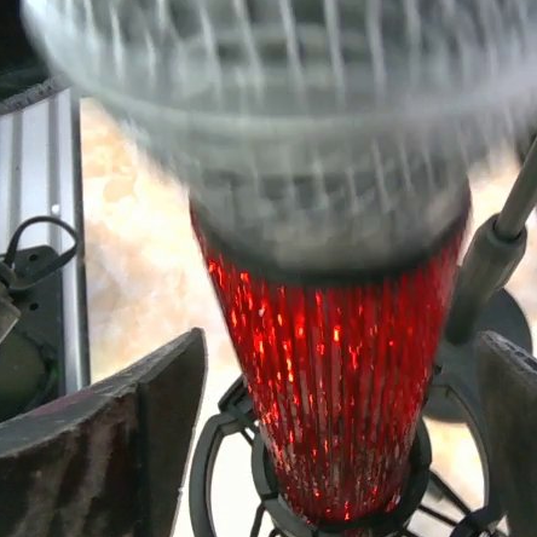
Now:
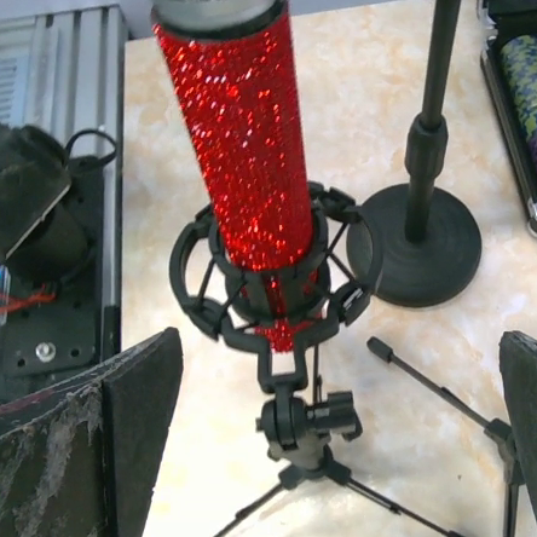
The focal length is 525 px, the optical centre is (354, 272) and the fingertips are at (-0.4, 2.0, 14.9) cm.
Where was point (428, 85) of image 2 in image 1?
[521, 193]
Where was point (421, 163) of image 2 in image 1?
[488, 275]
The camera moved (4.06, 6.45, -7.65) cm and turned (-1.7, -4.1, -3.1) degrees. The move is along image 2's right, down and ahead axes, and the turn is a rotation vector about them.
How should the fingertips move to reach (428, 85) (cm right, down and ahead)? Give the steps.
In image 1: (521, 193)
Lens distortion: small
Without the rotation = (521, 193) rotated by (1.7, 4.1, 3.1) degrees = (569, 185)
Parallax in x = 569 − 428 = 141 px
Pixels from centre = 569 − 354 = 215 px
Depth = (focal length × move right − pixels from centre × move ahead) ÷ parallax = (525 × 4.06 − 215 × (-7.65)) ÷ 141 = (2131.5 − (-1644.75)) ÷ 141 = 3776.25 ÷ 141 = 26.8 cm
Right of the camera = (x − centre x) × depth ÷ focal length = (428 − 354) × 26.8 ÷ 525 = 3.8 cm
Down from the camera = (y − centre y) × depth ÷ focal length = (85 − 272) × 26.8 ÷ 525 = -9.5 cm
Offset = (right, down, depth) − fingertips = (3.8, -9.5, 26.8) − (-0.4, 2.0, 14.9) = (4.2, -11.5, 11.9) cm
Between the fingers? no
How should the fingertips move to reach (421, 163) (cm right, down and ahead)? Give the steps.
In image 1: (488, 275)
Lens distortion: small
Without the rotation = (488, 275) rotated by (1.7, 4.1, 3.1) degrees = (529, 268)
Parallax in x = 529 − 421 = 108 px
Pixels from centre = 529 − 354 = 175 px
Depth = (focal length × move right − pixels from centre × move ahead) ÷ parallax = (525 × 4.06 − 175 × (-7.65)) ÷ 108 = (2131.5 − (-1338.75)) ÷ 108 = 3470.25 ÷ 108 = 32.1 cm
Right of the camera = (x − centre x) × depth ÷ focal length = (421 − 354) × 32.1 ÷ 525 = 4.1 cm
Down from the camera = (y − centre y) × depth ÷ focal length = (163 − 272) × 32.1 ÷ 525 = -6.7 cm
Offset = (right, down, depth) − fingertips = (4.1, -6.7, 32.1) − (-0.4, 2.0, 14.9) = (4.5, -8.7, 17.2) cm
Between the fingers? no
